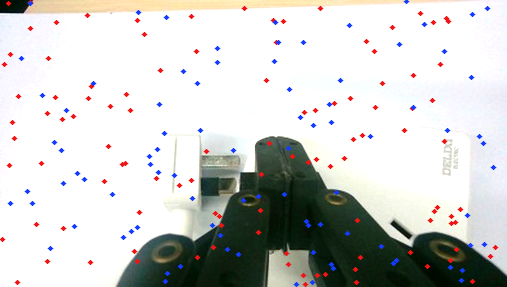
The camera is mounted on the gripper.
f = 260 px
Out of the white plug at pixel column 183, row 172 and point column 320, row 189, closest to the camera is point column 320, row 189.
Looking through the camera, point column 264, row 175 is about 7.8 cm away.
